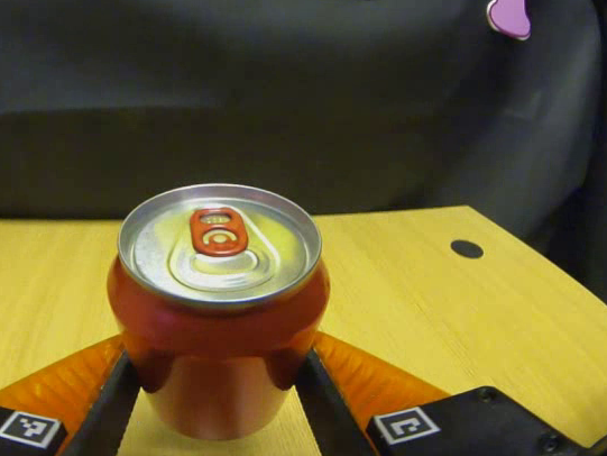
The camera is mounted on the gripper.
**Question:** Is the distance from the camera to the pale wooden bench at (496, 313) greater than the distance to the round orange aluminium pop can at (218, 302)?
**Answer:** Yes.

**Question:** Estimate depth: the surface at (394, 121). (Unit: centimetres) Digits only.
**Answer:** 45.8

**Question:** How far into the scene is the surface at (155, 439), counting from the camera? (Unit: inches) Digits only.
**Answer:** 7.5

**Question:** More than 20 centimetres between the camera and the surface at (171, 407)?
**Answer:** No.

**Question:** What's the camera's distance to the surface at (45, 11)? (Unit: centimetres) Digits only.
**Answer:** 23.6

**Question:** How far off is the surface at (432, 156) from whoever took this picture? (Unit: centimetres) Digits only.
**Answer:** 52.2

